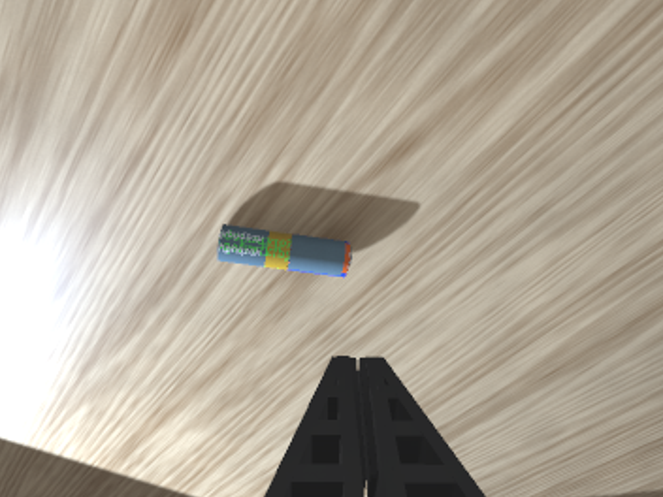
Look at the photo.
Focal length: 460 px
Pixel (x=449, y=63) appears at a camera distance of 14.2cm.
In this photo, of pixel (x=565, y=392) and the battery at (x=283, y=251), the one closer to the camera is the battery at (x=283, y=251).
From the lens, pixel (x=61, y=467) is about 29.5cm away.
The battery at (x=283, y=251) lies at a distance from pixel (x=157, y=366) of about 11.1cm.
